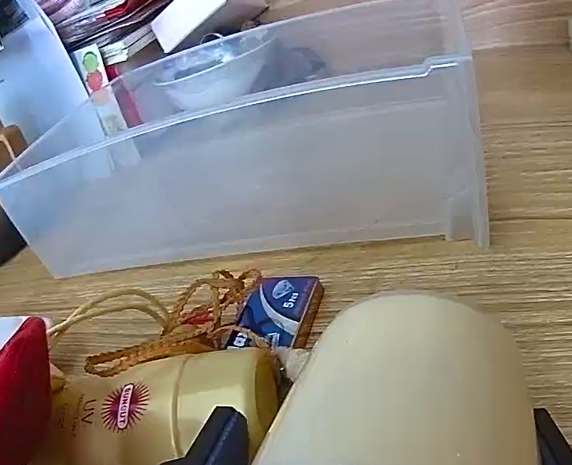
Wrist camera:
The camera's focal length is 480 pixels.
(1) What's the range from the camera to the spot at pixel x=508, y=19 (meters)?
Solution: 0.350 m
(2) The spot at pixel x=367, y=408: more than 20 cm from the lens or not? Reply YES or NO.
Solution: NO
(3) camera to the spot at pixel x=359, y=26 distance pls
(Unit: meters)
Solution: 0.286 m
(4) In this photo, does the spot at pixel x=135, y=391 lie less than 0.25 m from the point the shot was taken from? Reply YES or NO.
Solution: YES
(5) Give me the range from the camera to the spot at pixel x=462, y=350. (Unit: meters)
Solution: 0.084 m
